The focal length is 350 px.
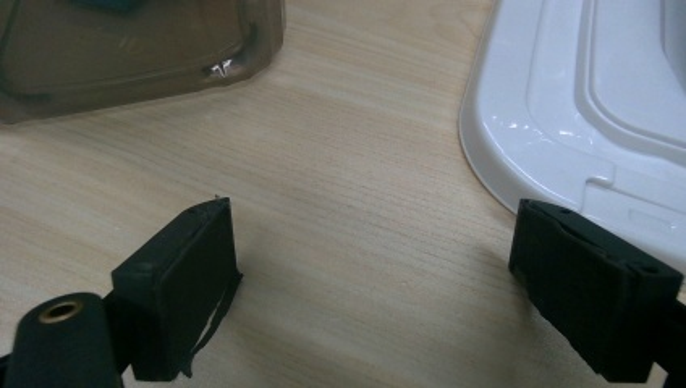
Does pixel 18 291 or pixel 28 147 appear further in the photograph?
pixel 28 147

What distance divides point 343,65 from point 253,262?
0.287ft

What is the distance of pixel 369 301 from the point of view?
0.099 meters

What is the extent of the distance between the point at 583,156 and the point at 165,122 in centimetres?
14.3

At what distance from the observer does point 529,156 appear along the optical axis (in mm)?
108

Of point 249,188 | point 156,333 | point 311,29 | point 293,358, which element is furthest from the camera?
point 311,29

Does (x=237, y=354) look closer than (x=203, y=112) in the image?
Yes

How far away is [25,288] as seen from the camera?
0.101m

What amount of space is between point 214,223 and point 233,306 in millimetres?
34

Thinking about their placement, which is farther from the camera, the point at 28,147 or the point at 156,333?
the point at 28,147

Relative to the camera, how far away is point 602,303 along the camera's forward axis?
0.201 feet

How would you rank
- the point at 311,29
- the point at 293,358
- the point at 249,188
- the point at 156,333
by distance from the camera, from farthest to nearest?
the point at 311,29, the point at 249,188, the point at 293,358, the point at 156,333

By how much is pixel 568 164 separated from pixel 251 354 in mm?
107

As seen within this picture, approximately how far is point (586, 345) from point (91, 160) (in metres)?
0.151

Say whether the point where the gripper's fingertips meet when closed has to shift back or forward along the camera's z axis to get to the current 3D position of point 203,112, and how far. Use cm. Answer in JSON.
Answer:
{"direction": "forward", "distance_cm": 2.0}

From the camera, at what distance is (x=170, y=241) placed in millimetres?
66

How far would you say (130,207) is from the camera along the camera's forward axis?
114mm

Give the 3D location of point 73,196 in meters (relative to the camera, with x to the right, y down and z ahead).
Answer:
(-0.089, 0.001, 0.116)

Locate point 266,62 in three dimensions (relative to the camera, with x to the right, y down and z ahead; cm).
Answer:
(-3.1, -5.4, 14.4)

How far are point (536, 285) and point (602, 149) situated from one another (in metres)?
0.064

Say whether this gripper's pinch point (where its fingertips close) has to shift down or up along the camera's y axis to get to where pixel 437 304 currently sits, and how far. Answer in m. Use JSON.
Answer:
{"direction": "down", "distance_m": 0.025}

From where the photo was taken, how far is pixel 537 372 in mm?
90

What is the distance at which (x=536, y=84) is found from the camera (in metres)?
0.124

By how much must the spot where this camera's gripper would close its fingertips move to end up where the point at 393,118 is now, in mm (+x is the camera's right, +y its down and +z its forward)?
(10, -34, 18)

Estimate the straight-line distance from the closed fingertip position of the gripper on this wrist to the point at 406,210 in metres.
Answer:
0.012

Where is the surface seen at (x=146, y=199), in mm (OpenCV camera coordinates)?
(-64, 2, 115)

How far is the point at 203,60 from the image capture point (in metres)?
0.142
